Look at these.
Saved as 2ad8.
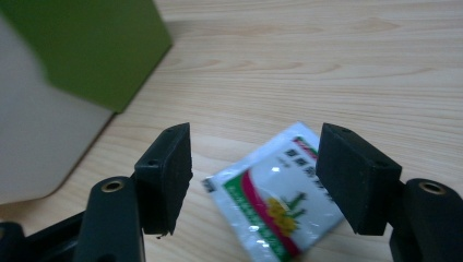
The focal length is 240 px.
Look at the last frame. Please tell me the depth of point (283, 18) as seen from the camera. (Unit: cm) I'd say 27.3 centimetres.
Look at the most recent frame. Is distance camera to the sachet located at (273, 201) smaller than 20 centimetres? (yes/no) yes
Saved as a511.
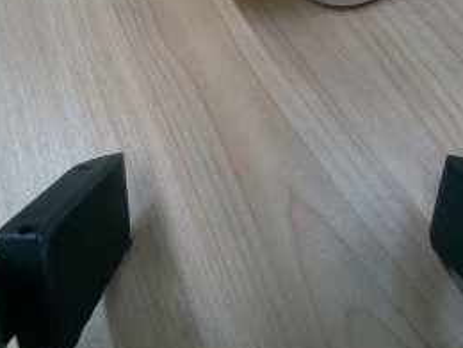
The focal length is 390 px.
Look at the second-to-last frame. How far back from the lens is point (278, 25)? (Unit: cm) The depth is 26.7 centimetres.
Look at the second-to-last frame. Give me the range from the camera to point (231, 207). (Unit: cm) Its depth is about 14.3 centimetres.
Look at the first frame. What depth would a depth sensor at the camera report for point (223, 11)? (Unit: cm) About 32.1 centimetres from the camera.
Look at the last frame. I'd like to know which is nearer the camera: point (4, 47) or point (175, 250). Point (175, 250) is nearer.
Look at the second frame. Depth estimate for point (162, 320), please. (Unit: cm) Looks like 9.3 centimetres.
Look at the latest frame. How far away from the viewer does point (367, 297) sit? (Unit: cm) I'd estimate 9.4 centimetres.
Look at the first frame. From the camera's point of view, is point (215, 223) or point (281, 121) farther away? The more distant is point (281, 121).
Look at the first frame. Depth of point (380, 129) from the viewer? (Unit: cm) About 15.8 centimetres from the camera.
